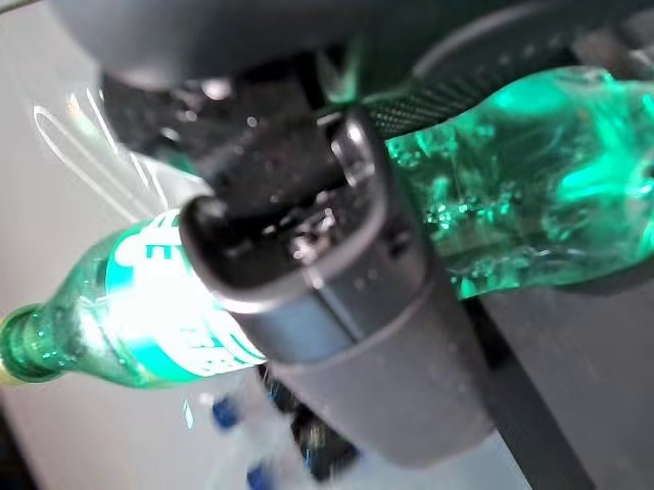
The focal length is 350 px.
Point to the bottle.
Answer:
(532, 204)

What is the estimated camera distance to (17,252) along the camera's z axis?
0.51m

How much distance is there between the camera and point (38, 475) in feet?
1.61
